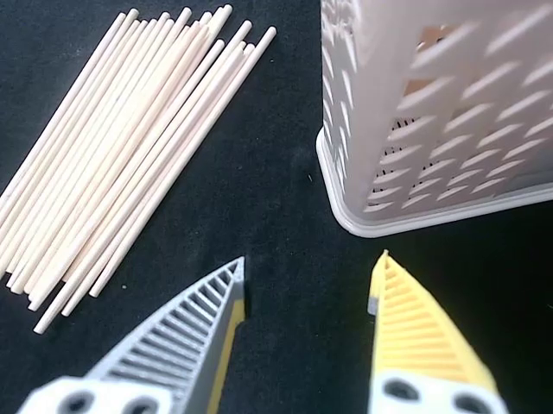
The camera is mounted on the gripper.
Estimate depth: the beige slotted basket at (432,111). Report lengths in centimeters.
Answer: 11.1 centimeters
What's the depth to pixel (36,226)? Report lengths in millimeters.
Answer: 226 millimeters
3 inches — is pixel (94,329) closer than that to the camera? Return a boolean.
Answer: False
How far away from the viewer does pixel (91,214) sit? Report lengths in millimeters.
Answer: 223 millimeters
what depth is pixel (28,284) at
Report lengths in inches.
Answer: 8.5 inches
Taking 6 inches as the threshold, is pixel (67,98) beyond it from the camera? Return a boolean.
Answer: True
